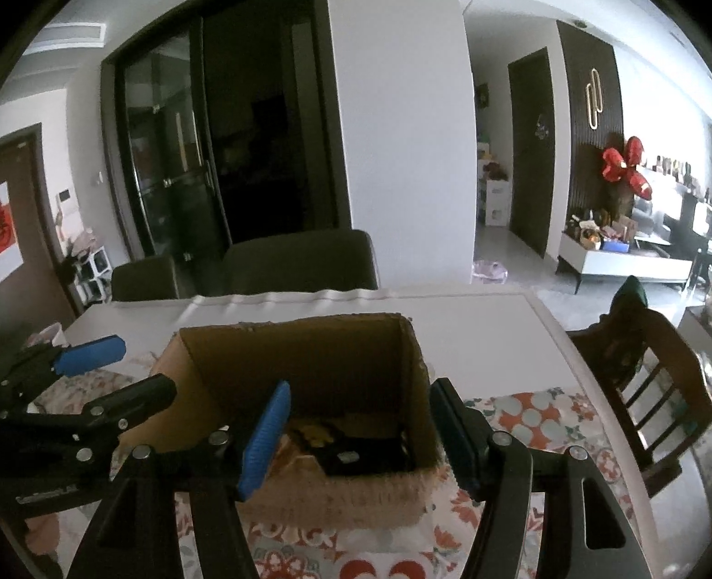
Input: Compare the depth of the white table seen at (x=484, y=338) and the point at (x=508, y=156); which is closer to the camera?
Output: the white table seen at (x=484, y=338)
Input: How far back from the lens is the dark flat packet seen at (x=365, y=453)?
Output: ~24 cm
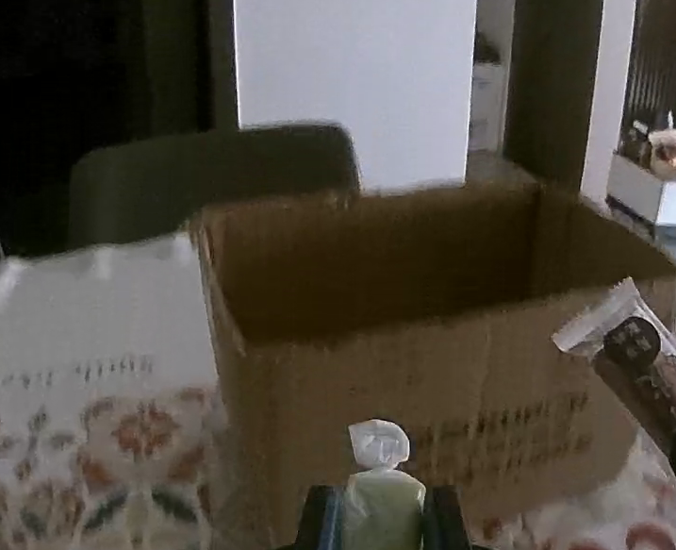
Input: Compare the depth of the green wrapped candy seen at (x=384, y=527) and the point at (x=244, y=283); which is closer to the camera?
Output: the green wrapped candy seen at (x=384, y=527)
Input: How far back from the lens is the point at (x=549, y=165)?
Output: ~312 cm
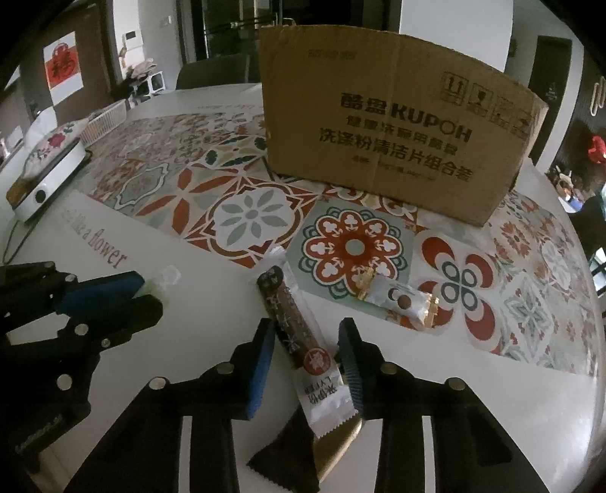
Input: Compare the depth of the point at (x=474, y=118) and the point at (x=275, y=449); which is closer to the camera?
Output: the point at (x=275, y=449)
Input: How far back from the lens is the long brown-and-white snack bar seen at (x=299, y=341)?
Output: ~11 cm
